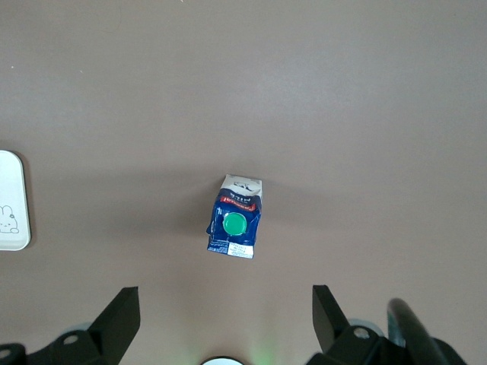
Projected onto the approach axis, the distance from the fingertips to the green cap comes to 0.257 meters.
